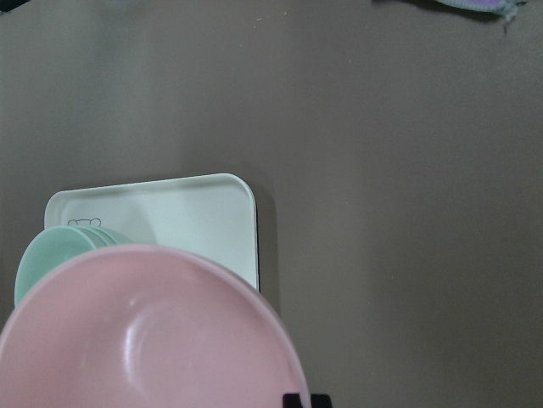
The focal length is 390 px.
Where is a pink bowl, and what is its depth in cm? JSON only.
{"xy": [134, 326], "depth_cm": 20.6}
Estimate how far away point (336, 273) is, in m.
0.342
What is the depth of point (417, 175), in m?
0.315
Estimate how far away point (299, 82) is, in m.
0.363
